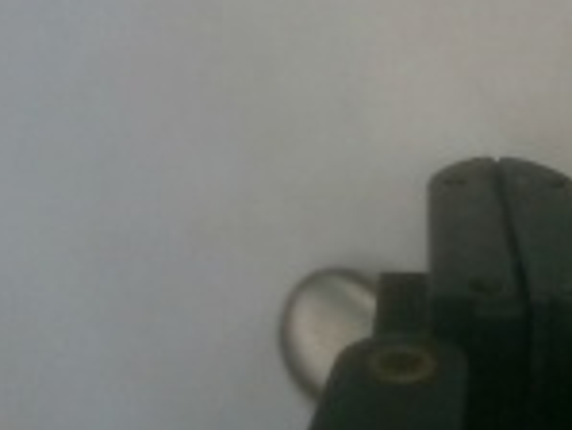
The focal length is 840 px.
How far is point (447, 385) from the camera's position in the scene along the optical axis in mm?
67

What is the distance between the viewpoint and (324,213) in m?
0.123

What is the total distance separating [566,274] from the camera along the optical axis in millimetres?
75

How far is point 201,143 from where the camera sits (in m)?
0.130

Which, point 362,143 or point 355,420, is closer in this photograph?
point 355,420

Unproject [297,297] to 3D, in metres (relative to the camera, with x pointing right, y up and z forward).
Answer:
(0.002, -0.012, 0.122)

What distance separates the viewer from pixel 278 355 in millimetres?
122

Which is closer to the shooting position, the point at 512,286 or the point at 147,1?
the point at 512,286

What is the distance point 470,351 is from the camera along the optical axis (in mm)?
74

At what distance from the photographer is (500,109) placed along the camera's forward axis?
0.387ft

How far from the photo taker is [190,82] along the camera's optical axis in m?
0.132

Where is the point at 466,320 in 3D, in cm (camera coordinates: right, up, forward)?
(1.6, -0.9, 7.4)

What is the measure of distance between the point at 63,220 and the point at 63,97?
2.0 centimetres

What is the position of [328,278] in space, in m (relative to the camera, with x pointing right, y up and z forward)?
(0.006, -0.009, 0.121)

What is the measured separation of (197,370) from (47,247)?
31 mm

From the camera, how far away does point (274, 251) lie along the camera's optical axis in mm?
125

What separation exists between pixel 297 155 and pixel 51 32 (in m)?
0.047

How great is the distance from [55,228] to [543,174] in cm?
7.4

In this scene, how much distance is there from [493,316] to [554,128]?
51 mm

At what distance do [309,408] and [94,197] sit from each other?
47mm
